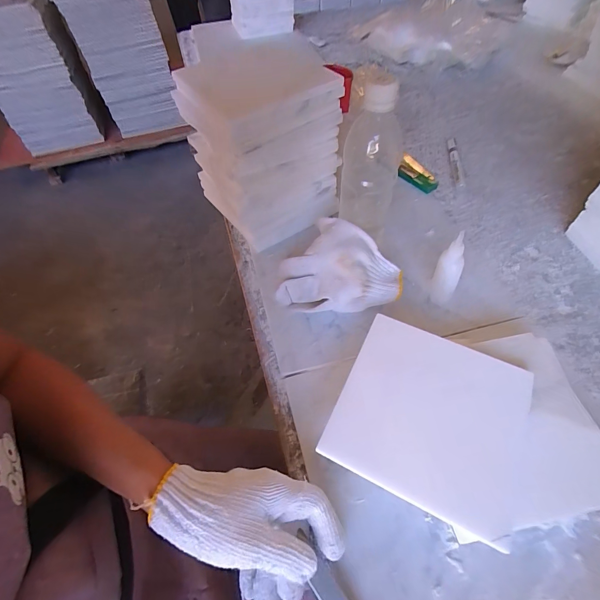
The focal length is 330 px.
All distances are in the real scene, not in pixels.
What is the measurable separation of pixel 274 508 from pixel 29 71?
204.6 cm

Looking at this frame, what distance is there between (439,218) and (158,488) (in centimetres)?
49.4

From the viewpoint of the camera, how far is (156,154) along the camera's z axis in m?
2.11

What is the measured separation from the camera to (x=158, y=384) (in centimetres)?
118.1

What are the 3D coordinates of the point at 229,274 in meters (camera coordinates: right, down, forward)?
(-0.318, -0.109, 1.481)

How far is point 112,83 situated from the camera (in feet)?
5.77

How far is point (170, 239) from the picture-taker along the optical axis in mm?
1660

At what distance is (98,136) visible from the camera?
1.84 meters

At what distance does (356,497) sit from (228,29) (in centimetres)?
130.2

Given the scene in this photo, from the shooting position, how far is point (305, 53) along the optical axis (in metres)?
0.88

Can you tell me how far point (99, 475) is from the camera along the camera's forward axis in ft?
0.87

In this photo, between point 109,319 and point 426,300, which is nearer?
point 426,300

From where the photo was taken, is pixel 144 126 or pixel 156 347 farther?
pixel 144 126

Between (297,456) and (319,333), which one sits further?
(319,333)

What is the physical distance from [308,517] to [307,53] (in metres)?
1.02

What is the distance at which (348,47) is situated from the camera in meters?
0.94

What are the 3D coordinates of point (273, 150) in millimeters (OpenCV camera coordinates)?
(-32, -177, 400)

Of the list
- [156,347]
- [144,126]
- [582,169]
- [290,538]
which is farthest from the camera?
[144,126]

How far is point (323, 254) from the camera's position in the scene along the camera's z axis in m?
0.39

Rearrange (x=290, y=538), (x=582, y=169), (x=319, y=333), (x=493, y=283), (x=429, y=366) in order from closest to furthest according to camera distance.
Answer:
(x=290, y=538) < (x=429, y=366) < (x=319, y=333) < (x=493, y=283) < (x=582, y=169)

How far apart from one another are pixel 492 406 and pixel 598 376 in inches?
6.94

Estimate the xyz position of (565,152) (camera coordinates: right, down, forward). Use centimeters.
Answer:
(47.3, -26.3, 61.8)

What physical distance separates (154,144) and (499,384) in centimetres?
230.2
